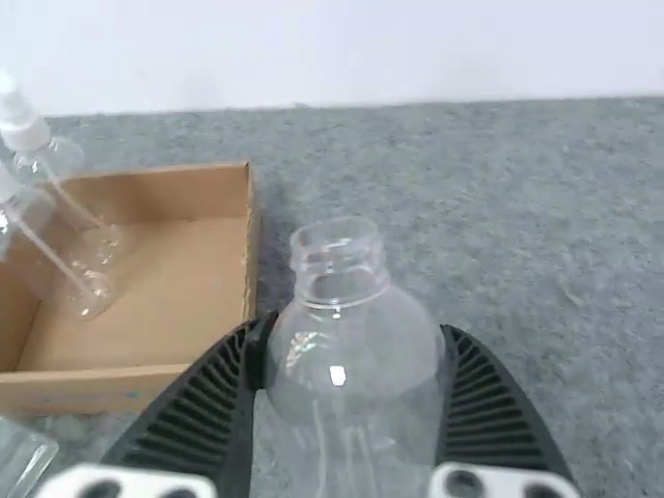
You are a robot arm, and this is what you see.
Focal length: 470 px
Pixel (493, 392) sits 4 inches from the camera.
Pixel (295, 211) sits 15 inches from the camera.
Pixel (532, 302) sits 13 inches from the camera.
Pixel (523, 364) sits 12 inches from the camera.
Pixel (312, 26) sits 16 inches from the camera.
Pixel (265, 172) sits 17 inches from the camera.
